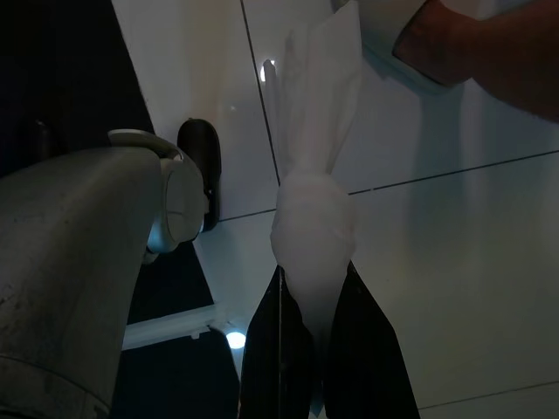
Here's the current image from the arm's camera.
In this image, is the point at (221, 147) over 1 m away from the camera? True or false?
False.
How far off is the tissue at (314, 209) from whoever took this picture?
0.081 m.
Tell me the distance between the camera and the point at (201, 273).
0.688 m.
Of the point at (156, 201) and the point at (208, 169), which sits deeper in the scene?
The point at (208, 169).
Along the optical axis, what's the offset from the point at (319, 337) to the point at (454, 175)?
0.578 m.
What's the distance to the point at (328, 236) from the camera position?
0.077 m.
